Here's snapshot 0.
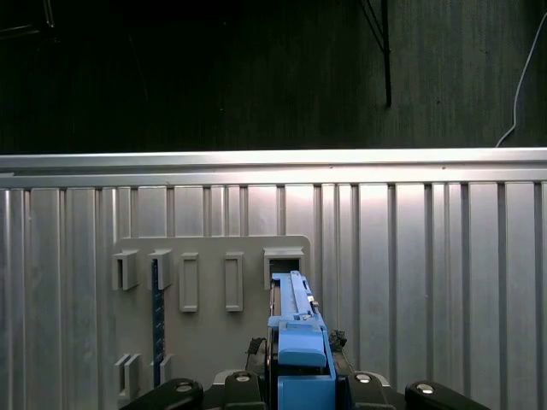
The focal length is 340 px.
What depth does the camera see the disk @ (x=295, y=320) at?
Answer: 14.7cm
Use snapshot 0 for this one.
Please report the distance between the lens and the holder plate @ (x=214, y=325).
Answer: 35.3cm
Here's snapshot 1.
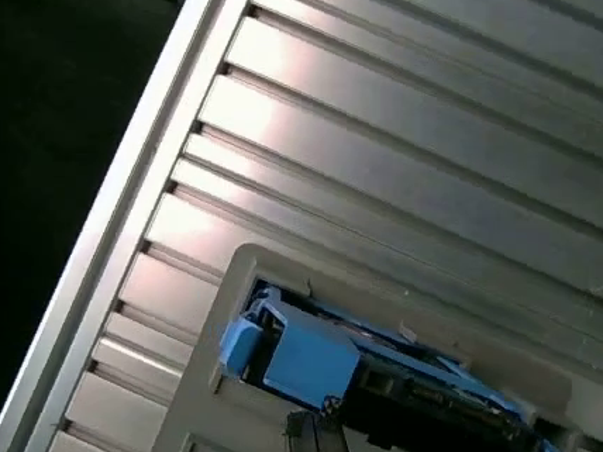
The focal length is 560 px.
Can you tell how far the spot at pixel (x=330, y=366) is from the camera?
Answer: 18.0cm
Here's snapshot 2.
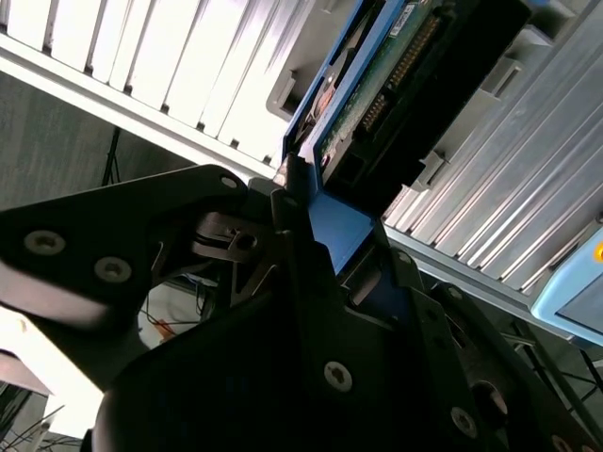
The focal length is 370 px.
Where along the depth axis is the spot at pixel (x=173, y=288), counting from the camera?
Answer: 138.5cm
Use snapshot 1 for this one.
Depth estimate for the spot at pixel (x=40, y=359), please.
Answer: 32.9cm
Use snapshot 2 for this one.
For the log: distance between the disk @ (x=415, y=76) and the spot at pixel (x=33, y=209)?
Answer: 10.2cm
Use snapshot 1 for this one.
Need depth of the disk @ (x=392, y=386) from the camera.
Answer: 18.6cm
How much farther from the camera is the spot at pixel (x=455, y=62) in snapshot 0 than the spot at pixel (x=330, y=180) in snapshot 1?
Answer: 81.3cm
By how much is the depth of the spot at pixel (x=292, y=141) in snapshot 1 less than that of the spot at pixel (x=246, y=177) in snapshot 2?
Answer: 8.9cm
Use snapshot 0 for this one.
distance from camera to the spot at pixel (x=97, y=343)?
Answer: 36.4cm
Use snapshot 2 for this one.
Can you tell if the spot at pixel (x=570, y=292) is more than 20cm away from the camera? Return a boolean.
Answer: true
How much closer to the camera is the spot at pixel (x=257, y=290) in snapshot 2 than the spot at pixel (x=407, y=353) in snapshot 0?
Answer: 26.5cm
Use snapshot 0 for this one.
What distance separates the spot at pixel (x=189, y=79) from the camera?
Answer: 116.5cm
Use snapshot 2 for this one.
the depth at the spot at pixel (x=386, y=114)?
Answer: 11.7cm
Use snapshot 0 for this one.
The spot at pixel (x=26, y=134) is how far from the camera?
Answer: 117.7cm
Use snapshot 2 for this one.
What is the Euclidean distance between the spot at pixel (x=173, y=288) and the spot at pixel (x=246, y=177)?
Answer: 108.4cm
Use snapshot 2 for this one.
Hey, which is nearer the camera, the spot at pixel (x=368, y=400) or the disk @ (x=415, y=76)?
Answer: the spot at pixel (x=368, y=400)
